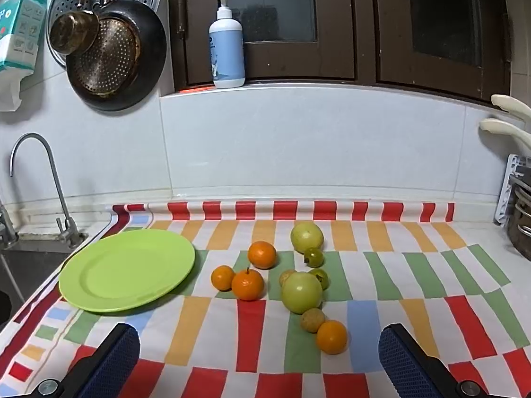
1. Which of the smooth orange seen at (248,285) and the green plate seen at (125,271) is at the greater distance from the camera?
The green plate.
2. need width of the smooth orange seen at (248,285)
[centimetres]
4.0 cm.
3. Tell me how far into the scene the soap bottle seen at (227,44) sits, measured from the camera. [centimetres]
42.7 cm.
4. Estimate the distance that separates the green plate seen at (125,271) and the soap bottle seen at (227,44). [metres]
0.420 m.
